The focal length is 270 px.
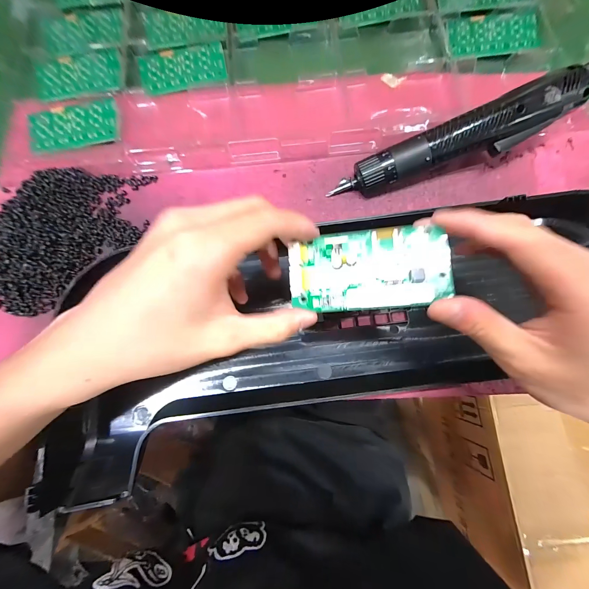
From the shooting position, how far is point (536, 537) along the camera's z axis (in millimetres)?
417

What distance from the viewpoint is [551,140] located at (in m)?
0.278

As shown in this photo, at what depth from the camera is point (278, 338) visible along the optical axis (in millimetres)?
156

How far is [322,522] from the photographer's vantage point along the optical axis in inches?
11.77

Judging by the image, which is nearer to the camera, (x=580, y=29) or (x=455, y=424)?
(x=580, y=29)

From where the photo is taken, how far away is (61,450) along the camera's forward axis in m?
0.201

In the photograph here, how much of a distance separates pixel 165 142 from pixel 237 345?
0.820 feet

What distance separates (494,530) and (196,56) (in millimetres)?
825

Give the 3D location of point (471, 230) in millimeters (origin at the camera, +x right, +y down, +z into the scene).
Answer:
(97, -35, 150)

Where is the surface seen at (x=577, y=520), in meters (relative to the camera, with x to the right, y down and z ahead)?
(0.437, 0.350, 0.421)

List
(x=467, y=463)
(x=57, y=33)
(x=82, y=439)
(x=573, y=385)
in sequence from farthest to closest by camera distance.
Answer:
1. (x=467, y=463)
2. (x=57, y=33)
3. (x=82, y=439)
4. (x=573, y=385)

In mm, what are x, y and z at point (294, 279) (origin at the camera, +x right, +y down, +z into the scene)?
(0, -9, 170)

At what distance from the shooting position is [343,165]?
0.281m

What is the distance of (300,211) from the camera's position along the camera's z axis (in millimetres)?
268

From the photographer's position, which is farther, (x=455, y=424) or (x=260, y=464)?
(x=455, y=424)

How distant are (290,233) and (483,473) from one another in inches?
23.24

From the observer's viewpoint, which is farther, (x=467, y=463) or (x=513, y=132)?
(x=467, y=463)

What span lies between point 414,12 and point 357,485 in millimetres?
568

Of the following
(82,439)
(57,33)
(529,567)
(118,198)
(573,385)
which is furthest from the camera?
(529,567)

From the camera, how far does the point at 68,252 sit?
25.3 cm

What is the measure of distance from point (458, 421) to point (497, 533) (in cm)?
17.2

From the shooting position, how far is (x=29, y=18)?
1.013 feet

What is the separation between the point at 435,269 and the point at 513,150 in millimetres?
224
